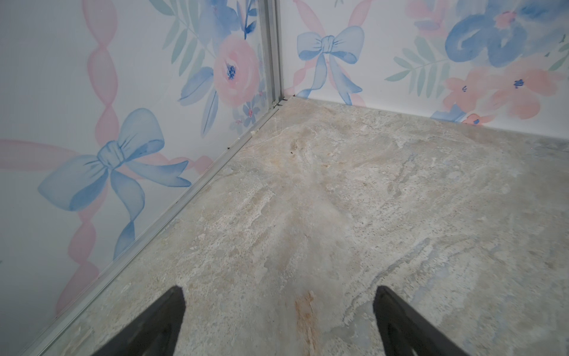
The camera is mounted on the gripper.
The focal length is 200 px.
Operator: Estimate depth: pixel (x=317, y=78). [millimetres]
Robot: 475
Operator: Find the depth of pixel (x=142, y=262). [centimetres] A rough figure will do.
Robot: 23
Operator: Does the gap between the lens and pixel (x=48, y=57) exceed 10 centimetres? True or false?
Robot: True.
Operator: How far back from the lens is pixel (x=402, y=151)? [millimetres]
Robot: 326
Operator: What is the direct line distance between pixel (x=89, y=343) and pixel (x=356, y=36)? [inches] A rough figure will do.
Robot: 22
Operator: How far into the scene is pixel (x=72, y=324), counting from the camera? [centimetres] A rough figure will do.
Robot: 19
